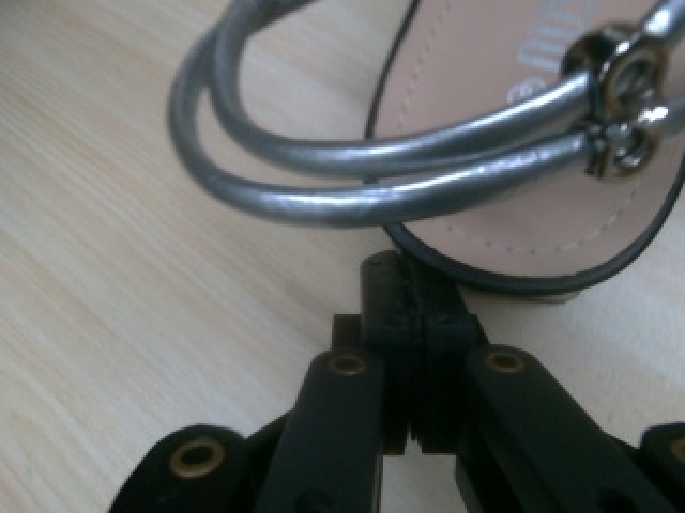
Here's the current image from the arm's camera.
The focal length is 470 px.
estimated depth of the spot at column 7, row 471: 14.7 centimetres
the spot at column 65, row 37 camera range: 17.5 centimetres
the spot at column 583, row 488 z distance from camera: 4.7 centimetres
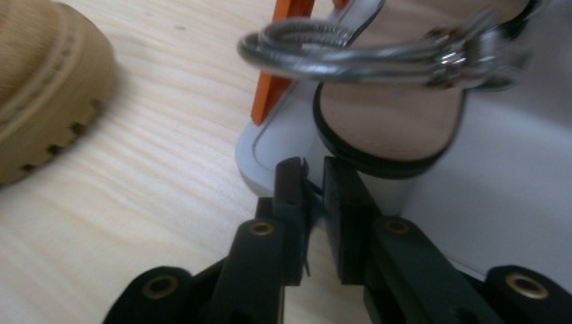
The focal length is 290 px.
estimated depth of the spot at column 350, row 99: 10.5 centimetres
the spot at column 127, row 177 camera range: 16.2 centimetres
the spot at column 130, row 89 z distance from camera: 19.1 centimetres
